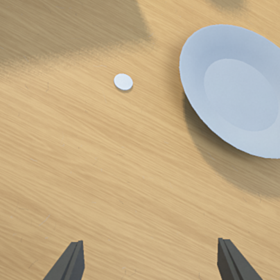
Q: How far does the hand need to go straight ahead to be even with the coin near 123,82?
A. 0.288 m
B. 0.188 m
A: B. 0.188 m
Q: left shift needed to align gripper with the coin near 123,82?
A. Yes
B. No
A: A. Yes
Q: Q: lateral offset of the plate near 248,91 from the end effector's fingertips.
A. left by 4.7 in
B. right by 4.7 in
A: B. right by 4.7 in
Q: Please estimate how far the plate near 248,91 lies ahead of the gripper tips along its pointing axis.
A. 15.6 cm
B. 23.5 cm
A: B. 23.5 cm
